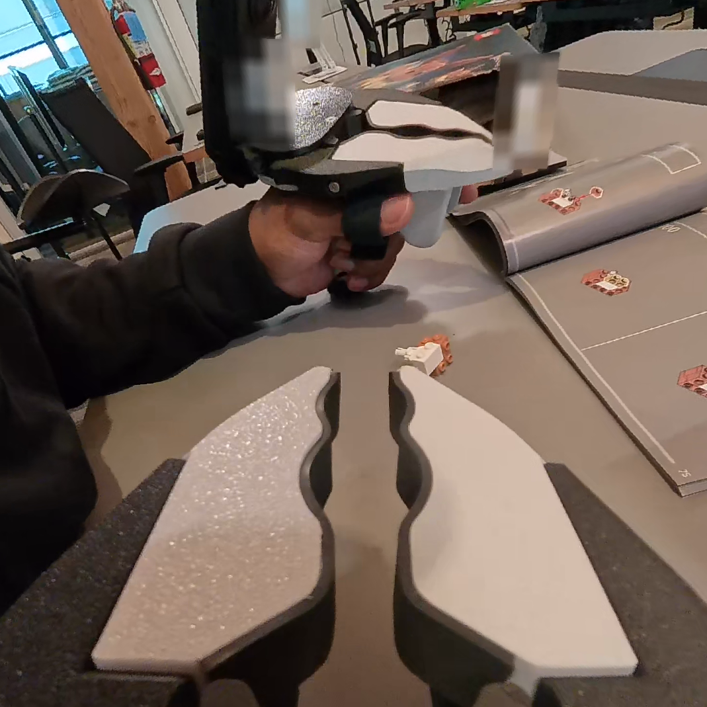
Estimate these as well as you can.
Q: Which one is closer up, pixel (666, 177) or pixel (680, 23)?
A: pixel (666, 177)
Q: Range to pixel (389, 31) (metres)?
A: approximately 4.840 meters
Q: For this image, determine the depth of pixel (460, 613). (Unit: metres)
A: approximately 0.065 meters
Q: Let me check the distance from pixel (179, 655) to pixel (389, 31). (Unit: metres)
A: approximately 5.495 meters
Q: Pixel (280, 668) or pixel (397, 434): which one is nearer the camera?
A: pixel (280, 668)
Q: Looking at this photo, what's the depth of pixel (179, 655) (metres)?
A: approximately 0.060 meters
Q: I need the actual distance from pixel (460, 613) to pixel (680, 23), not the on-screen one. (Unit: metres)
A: approximately 4.660 meters
